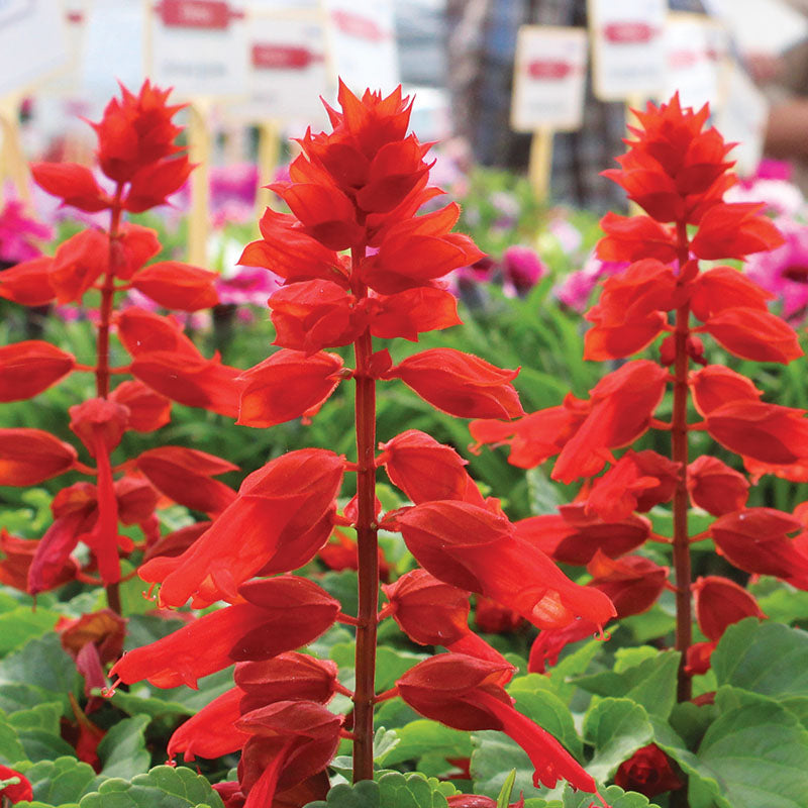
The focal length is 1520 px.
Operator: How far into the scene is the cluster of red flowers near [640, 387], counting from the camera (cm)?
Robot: roughly 36.3 cm
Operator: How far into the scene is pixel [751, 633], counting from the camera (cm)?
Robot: roughly 37.4 cm
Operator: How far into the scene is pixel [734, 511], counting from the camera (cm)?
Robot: roughly 37.4 cm
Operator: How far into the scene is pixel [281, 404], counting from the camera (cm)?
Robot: roughly 29.6 cm
